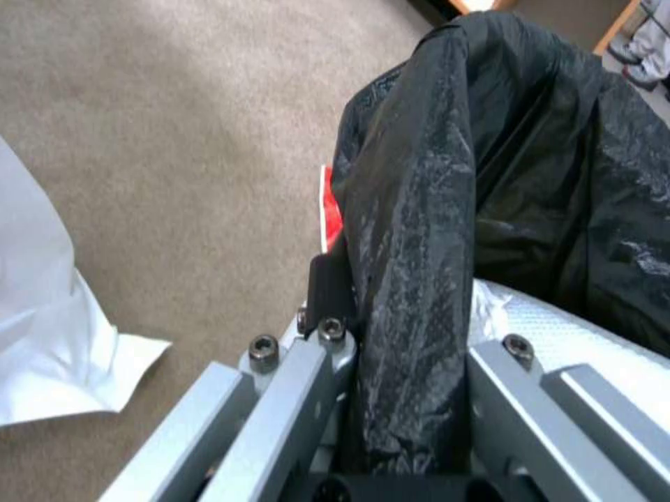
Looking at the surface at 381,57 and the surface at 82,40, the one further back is the surface at 381,57.
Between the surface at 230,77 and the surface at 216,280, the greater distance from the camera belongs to the surface at 230,77.
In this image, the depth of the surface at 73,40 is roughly 61.6 centimetres.
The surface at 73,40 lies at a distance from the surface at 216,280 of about 45.1 centimetres.
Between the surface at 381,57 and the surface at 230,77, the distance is 49.7 centimetres.
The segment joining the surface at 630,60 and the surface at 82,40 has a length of 293.0 centimetres.
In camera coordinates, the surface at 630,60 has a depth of 219.6 centimetres.
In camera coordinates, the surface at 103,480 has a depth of 35.4 centimetres.
